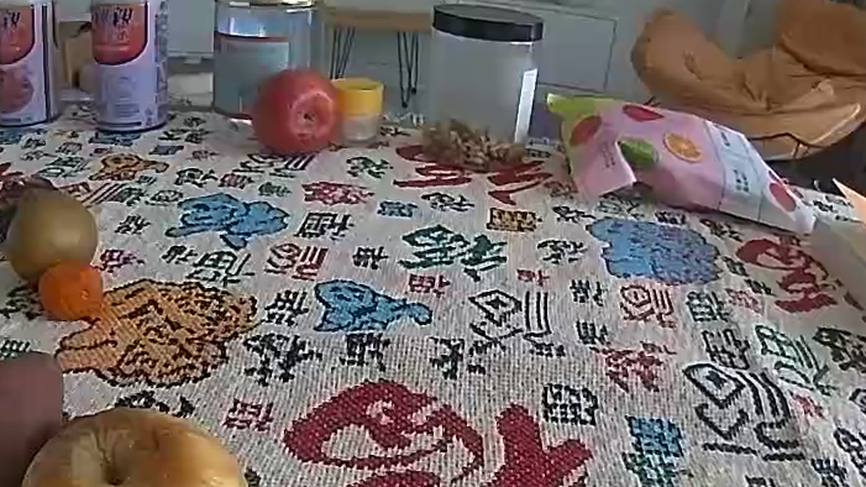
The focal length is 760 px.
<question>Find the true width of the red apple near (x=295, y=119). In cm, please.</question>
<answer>My estimate is 6.1 centimeters.</answer>
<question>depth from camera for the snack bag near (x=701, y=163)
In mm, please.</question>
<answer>Around 517 millimeters.</answer>
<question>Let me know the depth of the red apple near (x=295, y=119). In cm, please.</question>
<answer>Estimated at 52.0 centimeters.</answer>
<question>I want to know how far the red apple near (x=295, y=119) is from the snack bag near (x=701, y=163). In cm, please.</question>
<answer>They're about 29.5 centimeters apart.</answer>
